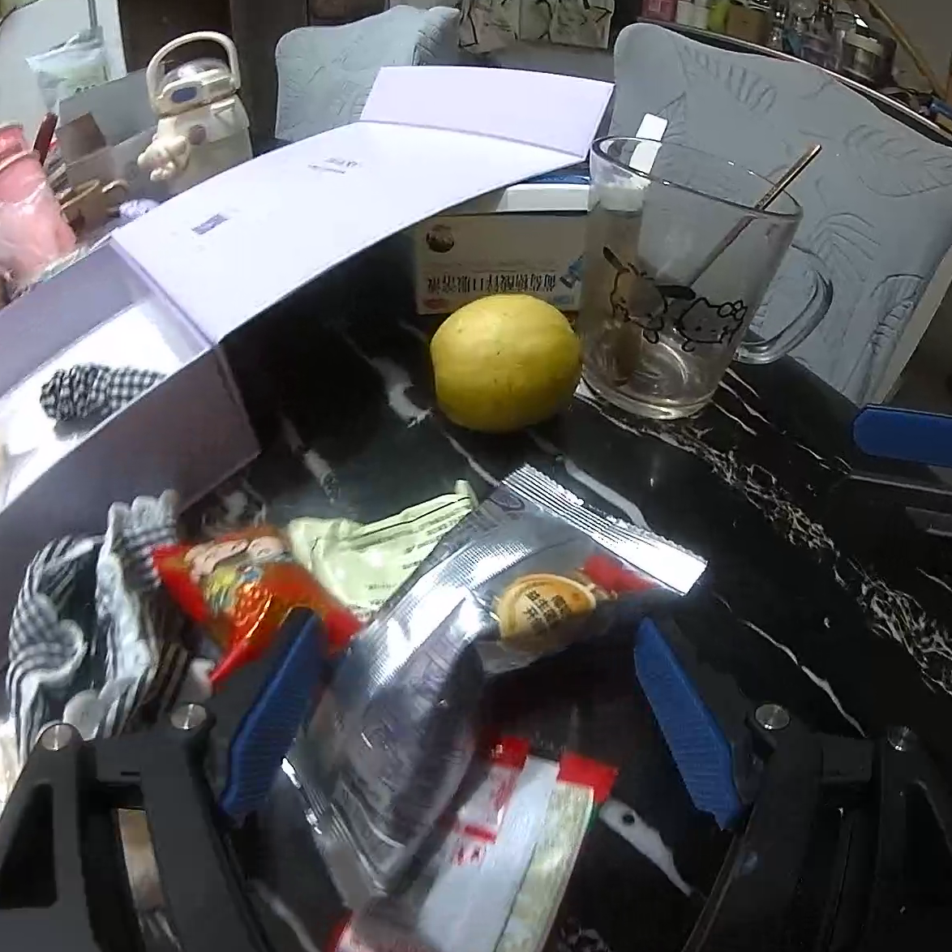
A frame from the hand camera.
object width the lemon at column 507, row 356	0.055 m
